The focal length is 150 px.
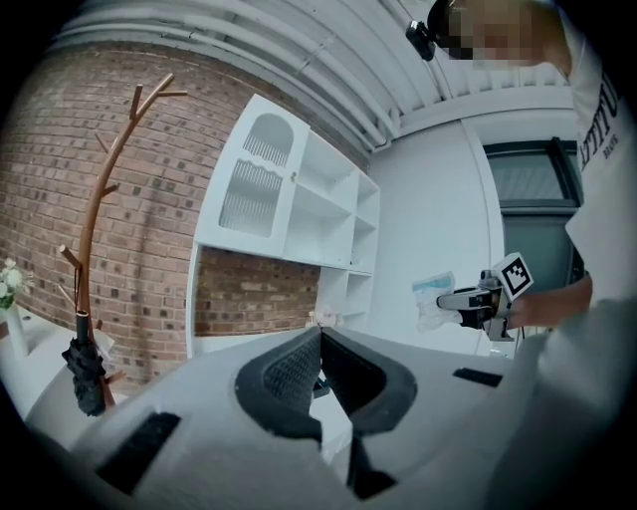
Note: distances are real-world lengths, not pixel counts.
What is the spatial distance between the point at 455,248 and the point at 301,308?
1.221m

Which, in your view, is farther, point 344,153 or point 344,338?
point 344,153

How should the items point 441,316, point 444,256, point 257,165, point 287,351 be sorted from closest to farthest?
point 287,351, point 441,316, point 257,165, point 444,256

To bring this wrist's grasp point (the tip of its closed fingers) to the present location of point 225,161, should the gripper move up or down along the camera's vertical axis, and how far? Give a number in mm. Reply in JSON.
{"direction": "up", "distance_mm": 355}

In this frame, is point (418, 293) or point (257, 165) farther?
point (257, 165)

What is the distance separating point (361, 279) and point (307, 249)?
0.448 m

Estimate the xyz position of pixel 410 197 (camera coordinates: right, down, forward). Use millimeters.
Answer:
(839, -517, 1201)

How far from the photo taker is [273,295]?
0.868m

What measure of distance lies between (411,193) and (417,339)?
1249mm

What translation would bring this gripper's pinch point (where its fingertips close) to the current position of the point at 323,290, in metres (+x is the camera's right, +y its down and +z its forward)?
(0.026, 0.175, 0.827)

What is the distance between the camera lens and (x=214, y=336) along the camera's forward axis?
2.111ft

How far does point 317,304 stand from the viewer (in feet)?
3.163

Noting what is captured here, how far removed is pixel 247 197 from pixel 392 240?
48.07 inches

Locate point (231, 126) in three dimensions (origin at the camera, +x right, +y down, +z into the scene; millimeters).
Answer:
(-507, -749, 643)

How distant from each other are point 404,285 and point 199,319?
4.639 ft

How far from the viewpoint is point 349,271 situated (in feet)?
2.733

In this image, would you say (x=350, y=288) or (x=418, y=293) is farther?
(x=350, y=288)

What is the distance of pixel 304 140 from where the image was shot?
0.586 m

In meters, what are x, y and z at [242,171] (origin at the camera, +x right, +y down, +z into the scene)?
(-0.259, -0.281, 0.443)

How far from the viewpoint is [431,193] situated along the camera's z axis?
3.498 ft

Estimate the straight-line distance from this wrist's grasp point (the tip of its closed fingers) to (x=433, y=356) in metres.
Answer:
0.074

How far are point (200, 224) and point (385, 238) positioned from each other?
1.364 metres

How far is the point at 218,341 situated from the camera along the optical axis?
0.595 m

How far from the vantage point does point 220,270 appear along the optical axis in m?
0.676

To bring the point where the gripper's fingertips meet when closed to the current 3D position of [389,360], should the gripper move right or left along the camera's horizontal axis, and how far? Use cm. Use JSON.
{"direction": "right", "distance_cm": 2.6}

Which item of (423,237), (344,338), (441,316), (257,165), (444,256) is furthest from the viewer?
(423,237)

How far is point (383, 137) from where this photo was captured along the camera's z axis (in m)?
1.161
